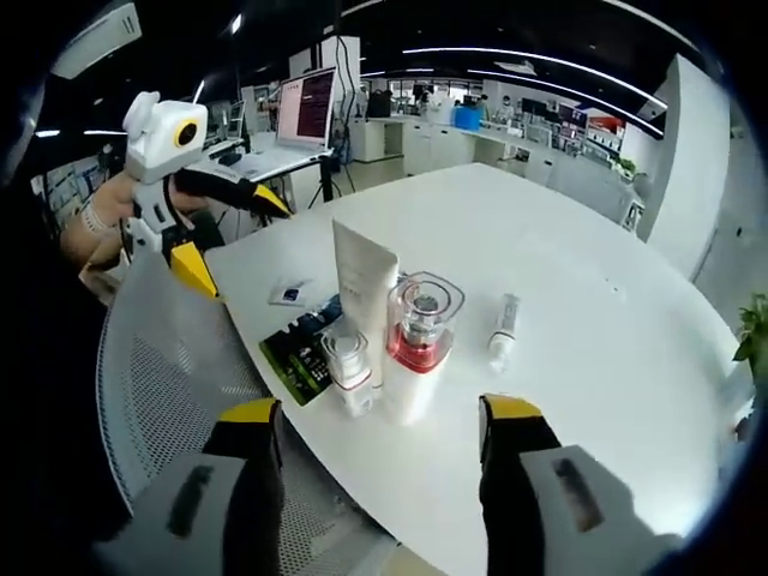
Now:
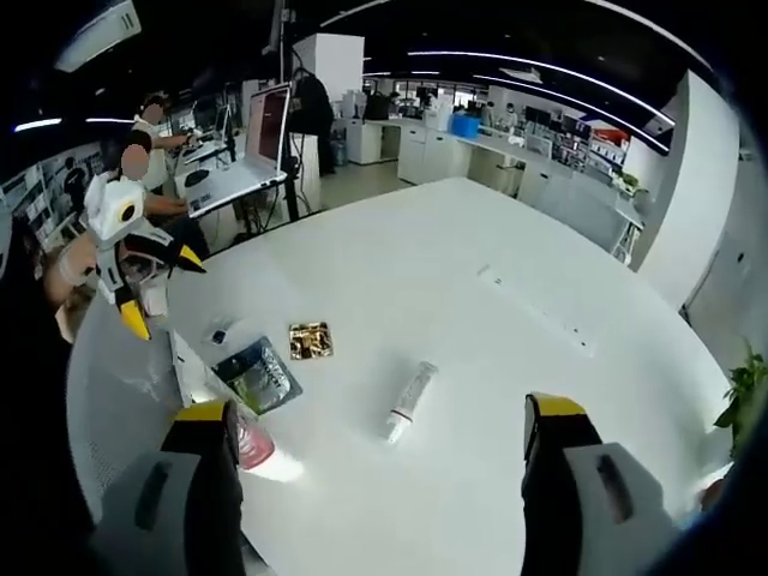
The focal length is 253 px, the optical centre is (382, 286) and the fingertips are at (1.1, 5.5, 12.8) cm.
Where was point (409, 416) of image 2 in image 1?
[512, 335]
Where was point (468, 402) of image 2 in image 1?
[547, 328]
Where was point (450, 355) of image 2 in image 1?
[520, 292]
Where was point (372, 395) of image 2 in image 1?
[468, 325]
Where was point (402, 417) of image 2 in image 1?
[507, 336]
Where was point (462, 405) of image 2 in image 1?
[543, 330]
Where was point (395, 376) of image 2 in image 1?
[483, 310]
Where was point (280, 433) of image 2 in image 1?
[380, 363]
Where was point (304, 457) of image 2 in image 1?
[411, 384]
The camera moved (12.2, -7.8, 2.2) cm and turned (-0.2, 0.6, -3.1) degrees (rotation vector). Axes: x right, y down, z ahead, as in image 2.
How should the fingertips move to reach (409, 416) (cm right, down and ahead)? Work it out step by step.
In image 1: (512, 335)
Lens distortion: too large to triangulate
Depth by eye ~ 25.8 cm
Right of the camera ~ 3.1 cm
Down from the camera ~ 14.7 cm
Offset = (right, down, depth) - fingertips = (3.1, 14.7, 25.8) - (1.1, 5.5, 12.8) = (2.0, 9.2, 13.0) cm
Between the fingers? no
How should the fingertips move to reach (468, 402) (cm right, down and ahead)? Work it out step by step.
In image 1: (547, 328)
Lens distortion: too large to triangulate
Depth by eye ~ 29.8 cm
Right of the camera ~ 11.5 cm
Down from the camera ~ 15.4 cm
Offset = (right, down, depth) - fingertips = (11.5, 15.4, 29.8) - (1.1, 5.5, 12.8) = (10.4, 9.9, 17.0) cm
Between the fingers? no
